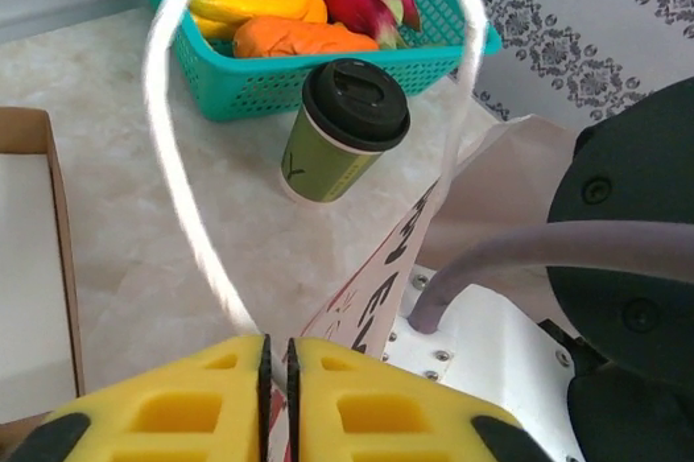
Query: How much approach distance remains between the fingertips and the open cardboard box at pixel [9, 131]?
Result: Projected onto the approach axis, the distance from the fingertips to the open cardboard box at pixel [9, 131] comes to 27.8 cm.
Query: Still short of the takeout coffee at pixel [341, 133] after the jaws advance 40 cm straight ahead?
Result: No
Query: Which way, and how far, should the hand shift sideways to be centered on the takeout coffee at pixel [341, 133]?
Result: In the left-right direction, the takeout coffee at pixel [341, 133] is displaced from the claw by 4.4 cm to the right.
Query: How far should the hand move laterally to line up with the open cardboard box at pixel [9, 131]?
Result: The off-center distance of the open cardboard box at pixel [9, 131] from the gripper centerline is 19.6 cm to the left.
